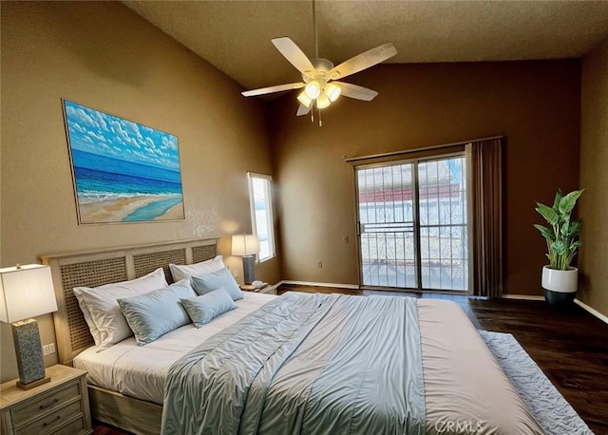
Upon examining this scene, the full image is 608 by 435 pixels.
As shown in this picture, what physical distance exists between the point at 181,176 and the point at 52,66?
1.39 m

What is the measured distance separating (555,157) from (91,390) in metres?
5.55

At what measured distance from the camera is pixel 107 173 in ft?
7.80

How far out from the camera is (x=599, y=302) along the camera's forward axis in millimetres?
3045

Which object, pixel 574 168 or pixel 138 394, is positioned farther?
pixel 574 168

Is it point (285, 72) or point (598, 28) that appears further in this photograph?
point (285, 72)

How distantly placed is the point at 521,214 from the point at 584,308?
1325 mm

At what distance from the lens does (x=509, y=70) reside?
3635 millimetres

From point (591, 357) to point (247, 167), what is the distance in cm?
453

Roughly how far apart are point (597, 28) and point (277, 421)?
15.1ft

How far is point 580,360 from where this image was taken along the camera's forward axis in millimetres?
2291

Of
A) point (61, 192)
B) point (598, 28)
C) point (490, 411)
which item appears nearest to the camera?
point (490, 411)

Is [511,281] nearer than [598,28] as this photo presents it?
No

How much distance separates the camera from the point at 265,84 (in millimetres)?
4418

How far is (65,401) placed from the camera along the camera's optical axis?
67.1 inches

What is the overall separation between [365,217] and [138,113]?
11.6 feet

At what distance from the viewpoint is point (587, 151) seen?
3262 millimetres

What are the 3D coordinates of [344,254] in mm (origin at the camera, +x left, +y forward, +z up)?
(-729, 4758, -660)

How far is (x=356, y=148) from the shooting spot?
4.51 meters

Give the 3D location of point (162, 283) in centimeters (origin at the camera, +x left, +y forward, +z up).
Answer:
(136, 254, -64)

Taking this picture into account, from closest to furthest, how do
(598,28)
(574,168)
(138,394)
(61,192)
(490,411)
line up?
(490,411)
(138,394)
(61,192)
(598,28)
(574,168)

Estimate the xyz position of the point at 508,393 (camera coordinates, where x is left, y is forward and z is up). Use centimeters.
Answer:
(-95, 122, -82)

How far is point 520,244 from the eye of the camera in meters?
3.75
